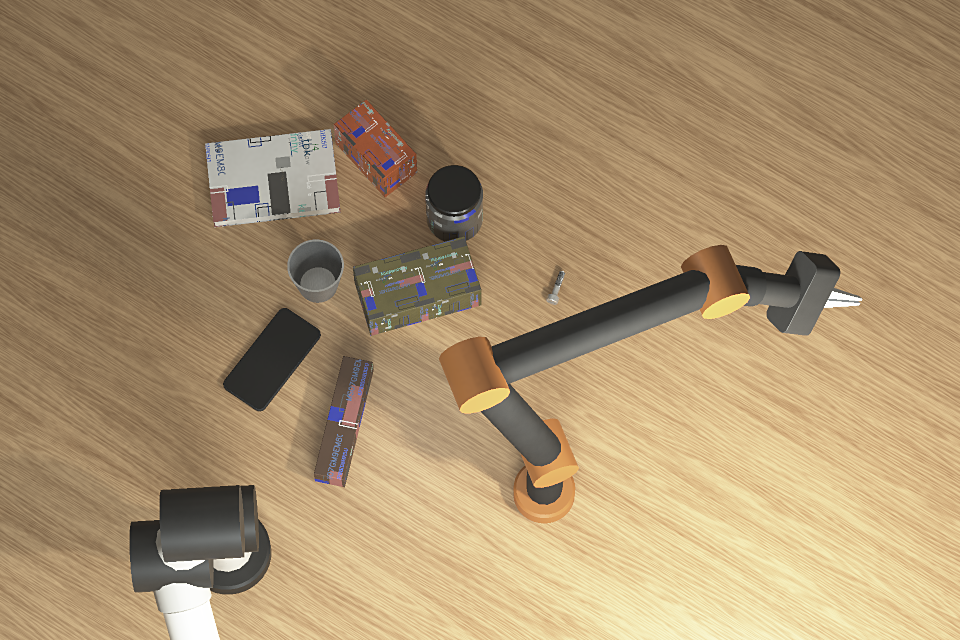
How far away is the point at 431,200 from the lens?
4639mm

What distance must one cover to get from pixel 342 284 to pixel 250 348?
177 mm

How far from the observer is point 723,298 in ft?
13.46

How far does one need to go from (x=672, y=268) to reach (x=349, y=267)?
19.75 inches

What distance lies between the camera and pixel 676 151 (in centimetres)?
479.4

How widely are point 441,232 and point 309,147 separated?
0.26 meters

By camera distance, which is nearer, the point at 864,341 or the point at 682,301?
the point at 682,301

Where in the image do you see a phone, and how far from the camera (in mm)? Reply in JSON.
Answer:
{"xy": [272, 359], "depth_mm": 4661}

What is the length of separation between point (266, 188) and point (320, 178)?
86 mm

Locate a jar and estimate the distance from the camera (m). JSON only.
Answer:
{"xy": [454, 203], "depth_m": 4.637}

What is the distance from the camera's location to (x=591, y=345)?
13.240 ft

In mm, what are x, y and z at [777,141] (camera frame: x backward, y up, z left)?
(-4800, 282, -470)

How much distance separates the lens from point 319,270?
4718 mm

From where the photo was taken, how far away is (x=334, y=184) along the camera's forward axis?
187.11 inches

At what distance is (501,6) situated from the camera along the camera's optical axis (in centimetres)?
488.6

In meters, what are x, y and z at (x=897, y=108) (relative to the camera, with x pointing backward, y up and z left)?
(-4.821, 0.335, -0.662)

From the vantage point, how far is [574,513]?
458.0 cm

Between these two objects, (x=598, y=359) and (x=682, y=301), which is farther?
(x=598, y=359)
